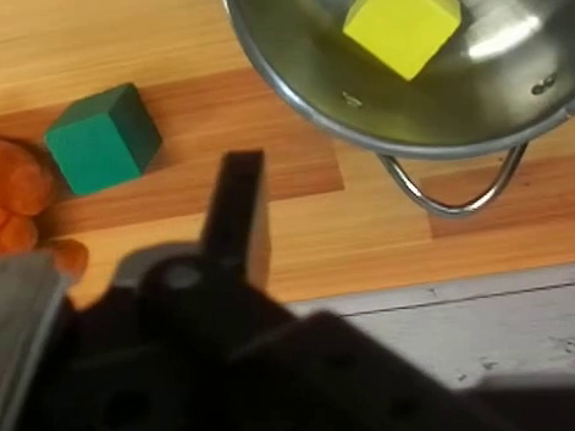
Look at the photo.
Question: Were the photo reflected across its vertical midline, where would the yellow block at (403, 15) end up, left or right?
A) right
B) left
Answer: B

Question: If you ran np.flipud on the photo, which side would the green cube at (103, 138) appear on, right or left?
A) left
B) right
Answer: A

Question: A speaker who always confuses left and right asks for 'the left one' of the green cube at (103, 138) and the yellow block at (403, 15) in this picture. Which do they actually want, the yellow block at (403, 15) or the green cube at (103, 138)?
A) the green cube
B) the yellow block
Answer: B

